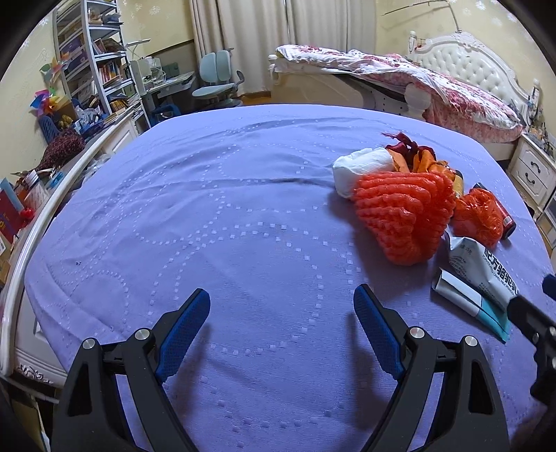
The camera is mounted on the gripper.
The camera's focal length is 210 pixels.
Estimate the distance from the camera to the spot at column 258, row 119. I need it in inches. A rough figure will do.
13 inches.

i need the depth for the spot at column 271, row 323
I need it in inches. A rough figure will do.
5 inches.

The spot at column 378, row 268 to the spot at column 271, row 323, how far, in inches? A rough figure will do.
3 inches.

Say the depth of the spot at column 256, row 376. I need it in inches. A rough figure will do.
4 inches.

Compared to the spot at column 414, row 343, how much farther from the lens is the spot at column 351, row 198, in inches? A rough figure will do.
4 inches.

